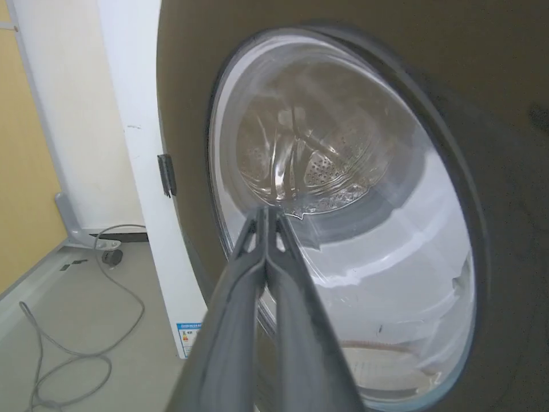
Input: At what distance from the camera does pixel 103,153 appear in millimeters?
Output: 929
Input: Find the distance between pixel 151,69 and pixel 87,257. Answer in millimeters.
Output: 934
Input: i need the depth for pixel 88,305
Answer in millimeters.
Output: 815
